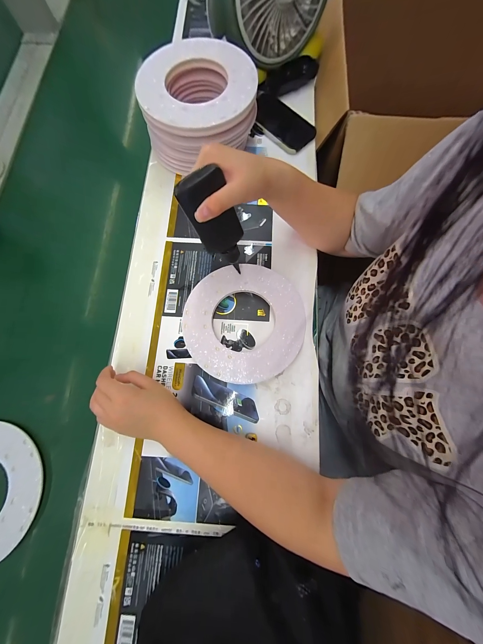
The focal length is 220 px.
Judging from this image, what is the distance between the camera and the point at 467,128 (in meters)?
0.220

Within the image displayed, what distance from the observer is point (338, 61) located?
1.577 feet

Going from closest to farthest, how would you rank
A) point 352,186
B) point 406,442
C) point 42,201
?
point 406,442, point 352,186, point 42,201

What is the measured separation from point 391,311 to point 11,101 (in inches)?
35.82

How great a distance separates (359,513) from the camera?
9.02 inches

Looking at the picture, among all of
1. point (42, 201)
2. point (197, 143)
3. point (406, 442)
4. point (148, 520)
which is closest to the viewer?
point (406, 442)

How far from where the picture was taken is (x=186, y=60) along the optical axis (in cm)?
37.1

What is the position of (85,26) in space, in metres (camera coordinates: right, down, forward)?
(-0.470, -0.891, 0.666)

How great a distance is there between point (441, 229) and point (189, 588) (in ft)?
1.688

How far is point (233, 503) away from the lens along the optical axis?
0.907ft

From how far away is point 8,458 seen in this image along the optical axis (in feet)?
1.077

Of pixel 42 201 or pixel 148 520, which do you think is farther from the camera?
pixel 42 201

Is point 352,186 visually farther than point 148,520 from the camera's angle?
Yes

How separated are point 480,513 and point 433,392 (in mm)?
93

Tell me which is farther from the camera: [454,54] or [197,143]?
[454,54]

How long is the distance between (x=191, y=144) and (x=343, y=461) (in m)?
0.613

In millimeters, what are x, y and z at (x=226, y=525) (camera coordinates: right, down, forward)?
(-21, 286, 310)

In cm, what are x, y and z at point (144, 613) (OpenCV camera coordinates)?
(-12.4, 37.1, 28.1)

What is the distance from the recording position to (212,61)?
0.371m

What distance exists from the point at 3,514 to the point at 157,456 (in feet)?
0.732

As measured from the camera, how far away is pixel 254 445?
0.306m

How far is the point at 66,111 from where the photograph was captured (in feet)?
2.031

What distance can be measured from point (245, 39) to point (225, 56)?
0.416 ft
